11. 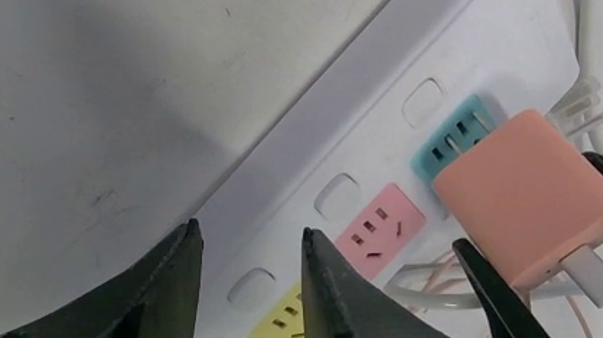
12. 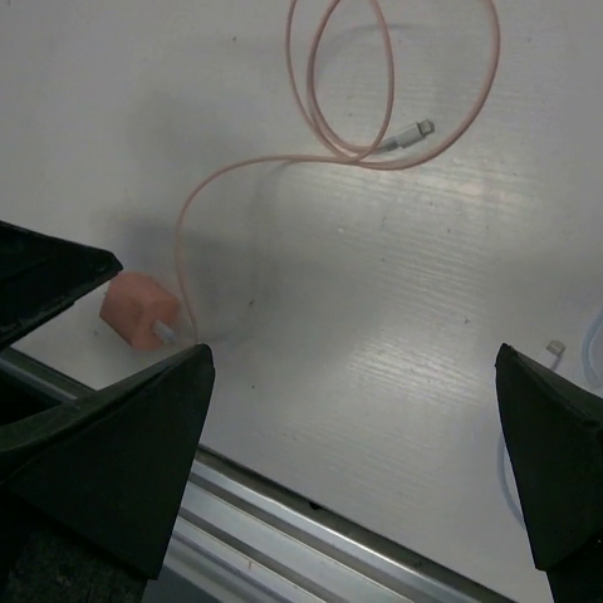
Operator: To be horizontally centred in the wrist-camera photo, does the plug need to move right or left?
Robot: right
